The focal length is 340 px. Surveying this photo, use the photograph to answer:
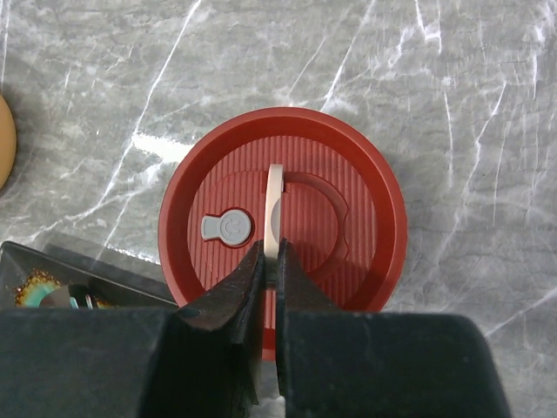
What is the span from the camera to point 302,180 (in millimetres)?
164

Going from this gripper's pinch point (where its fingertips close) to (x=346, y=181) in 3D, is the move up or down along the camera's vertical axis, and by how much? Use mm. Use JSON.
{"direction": "up", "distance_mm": 31}

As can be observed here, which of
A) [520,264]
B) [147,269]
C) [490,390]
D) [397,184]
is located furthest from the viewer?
[147,269]

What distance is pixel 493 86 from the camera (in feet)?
0.652

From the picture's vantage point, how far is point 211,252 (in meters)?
0.166

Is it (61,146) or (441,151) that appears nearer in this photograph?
(441,151)

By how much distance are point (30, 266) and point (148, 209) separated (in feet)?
0.313

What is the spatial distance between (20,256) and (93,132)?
10.4cm

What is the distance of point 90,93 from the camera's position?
0.260 m

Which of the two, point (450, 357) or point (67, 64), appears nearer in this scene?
point (450, 357)

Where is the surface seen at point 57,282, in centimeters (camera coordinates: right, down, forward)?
(-16.3, 5.4, 24.3)

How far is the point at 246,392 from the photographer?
0.241 ft

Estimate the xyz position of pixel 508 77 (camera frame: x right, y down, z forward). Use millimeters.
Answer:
(130, -75, 197)

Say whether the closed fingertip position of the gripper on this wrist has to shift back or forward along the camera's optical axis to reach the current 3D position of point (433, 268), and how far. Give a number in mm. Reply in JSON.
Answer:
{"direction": "forward", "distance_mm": 56}

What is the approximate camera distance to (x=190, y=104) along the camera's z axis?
9.50 inches

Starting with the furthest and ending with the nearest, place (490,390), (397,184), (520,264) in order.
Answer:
(520,264), (397,184), (490,390)

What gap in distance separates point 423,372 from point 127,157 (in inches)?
10.32

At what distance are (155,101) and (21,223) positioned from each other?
15.2cm

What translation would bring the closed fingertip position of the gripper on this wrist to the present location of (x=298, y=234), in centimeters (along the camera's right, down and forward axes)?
(1.2, -0.6, 0.9)

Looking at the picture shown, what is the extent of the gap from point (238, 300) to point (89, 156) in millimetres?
232

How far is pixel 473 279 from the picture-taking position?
20.1 cm

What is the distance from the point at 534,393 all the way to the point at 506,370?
0.71 inches

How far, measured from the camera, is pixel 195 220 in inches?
6.70

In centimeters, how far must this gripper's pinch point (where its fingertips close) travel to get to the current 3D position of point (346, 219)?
3.8

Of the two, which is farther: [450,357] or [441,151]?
[441,151]

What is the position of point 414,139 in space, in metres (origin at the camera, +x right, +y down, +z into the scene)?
(0.079, -0.041, 0.208)

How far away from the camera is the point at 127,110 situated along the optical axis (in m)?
0.253
